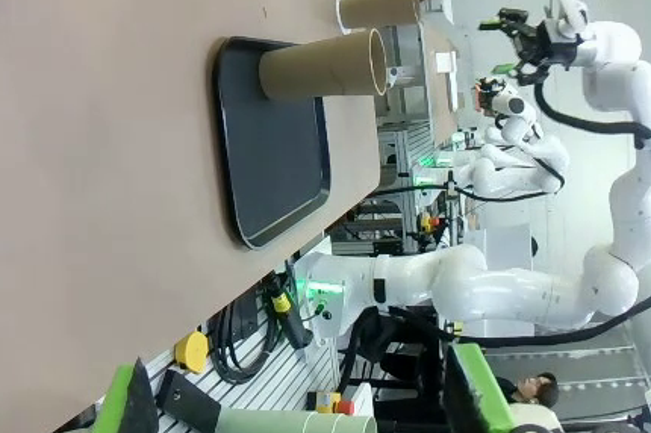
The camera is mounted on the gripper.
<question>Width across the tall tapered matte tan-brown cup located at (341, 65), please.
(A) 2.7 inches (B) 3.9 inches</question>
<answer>(A)</answer>
